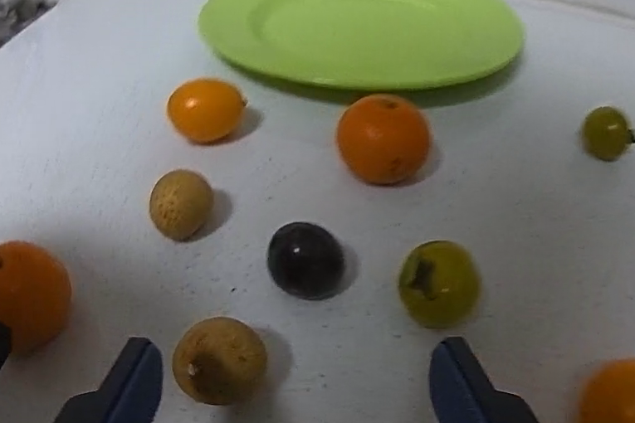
Q1. From this photo, how wide is the tan fruit at pixel [221, 357] (millimetres)? No need to be exact.
A1. 26 mm

Q2. Estimate, in the real 3D scene, the distance from the green plate at pixel [350, 24] to the tan fruit at pixel [221, 357]. Measure in millimetres. No need to be exact.
A2. 267 mm

Q3. When you look at this picture and think about how far things are from the camera, which would you say is nearer, the green plate or the tan fruit at pixel [221, 357]?
A3. The tan fruit

